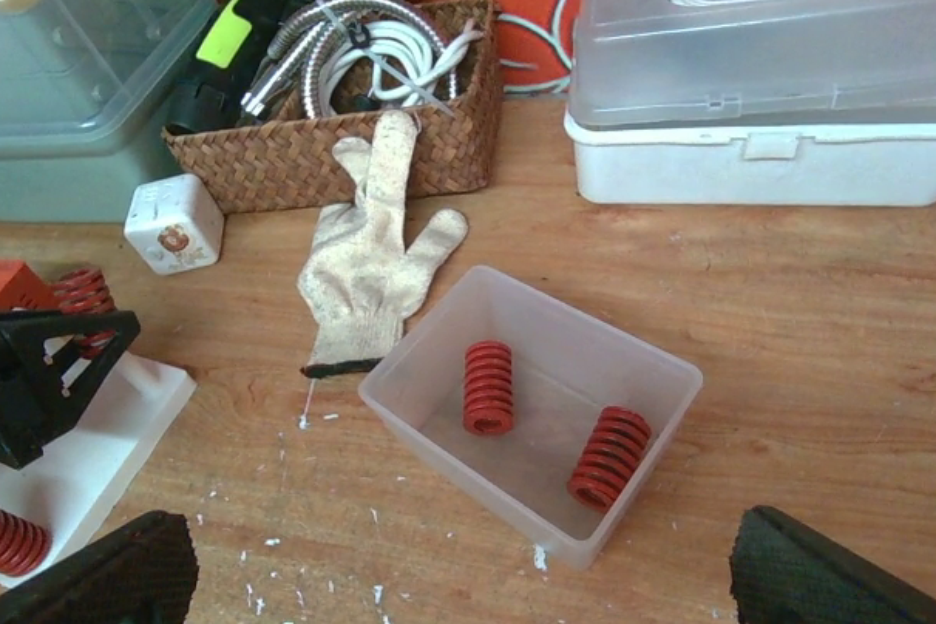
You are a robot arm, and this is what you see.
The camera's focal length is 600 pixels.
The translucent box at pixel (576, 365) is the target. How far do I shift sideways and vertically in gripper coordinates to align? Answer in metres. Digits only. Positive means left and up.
(-0.066, -0.106)
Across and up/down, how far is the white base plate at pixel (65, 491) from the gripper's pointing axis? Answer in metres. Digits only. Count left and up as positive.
(0.255, -0.191)
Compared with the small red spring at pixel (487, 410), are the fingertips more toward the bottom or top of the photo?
bottom
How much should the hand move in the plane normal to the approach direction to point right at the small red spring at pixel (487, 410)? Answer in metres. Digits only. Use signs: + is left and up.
(-0.013, -0.124)
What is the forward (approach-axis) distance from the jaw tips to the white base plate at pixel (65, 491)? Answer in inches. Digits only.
8.6
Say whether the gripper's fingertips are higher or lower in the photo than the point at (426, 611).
higher
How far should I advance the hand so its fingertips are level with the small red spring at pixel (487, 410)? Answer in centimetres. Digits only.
21.8
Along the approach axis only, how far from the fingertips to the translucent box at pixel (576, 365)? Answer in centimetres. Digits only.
24.0
